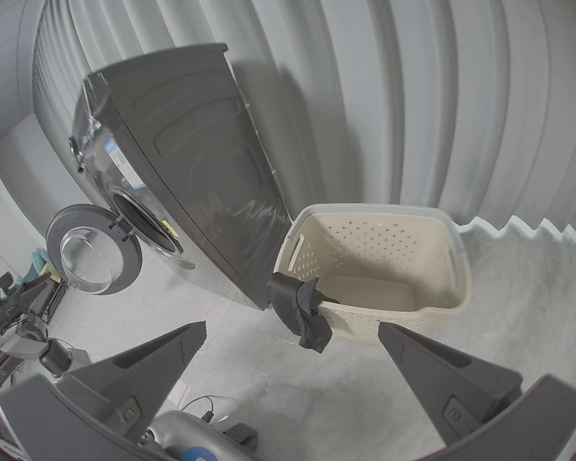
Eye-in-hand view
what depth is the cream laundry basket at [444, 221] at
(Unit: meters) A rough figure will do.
0.35 m or so.
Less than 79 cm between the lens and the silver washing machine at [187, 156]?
yes
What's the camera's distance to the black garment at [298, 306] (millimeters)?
333 mm, roughly.
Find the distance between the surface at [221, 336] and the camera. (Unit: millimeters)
It's 678 mm away.
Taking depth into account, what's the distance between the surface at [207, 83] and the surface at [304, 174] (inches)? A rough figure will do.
22 in
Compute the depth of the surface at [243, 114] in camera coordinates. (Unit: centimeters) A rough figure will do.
50 cm or so.
